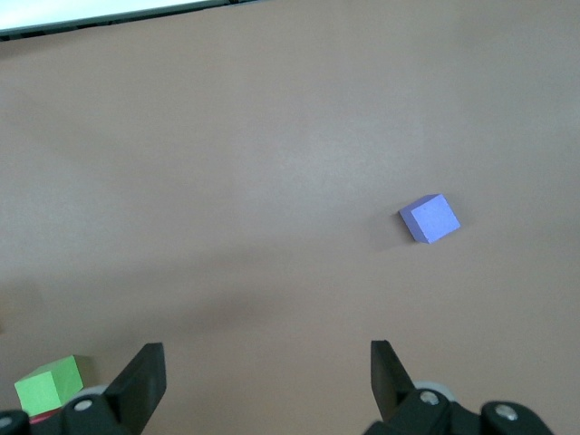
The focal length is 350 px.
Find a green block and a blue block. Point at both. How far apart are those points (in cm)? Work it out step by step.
Green block: pixel (47, 389), depth ≈ 54.3 cm
Blue block: pixel (430, 217), depth ≈ 54.9 cm
Offset in the image plane ≈ 65.6 cm
Depth offset = 54.9 − 54.3 = 0.6 cm
Straight-line distance = √(offset in the image plane² + depth offset²) = √(65.6² + 0.6²) = 65.6 cm
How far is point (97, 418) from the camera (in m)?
0.097
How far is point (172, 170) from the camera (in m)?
0.596
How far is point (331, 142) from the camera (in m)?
0.599
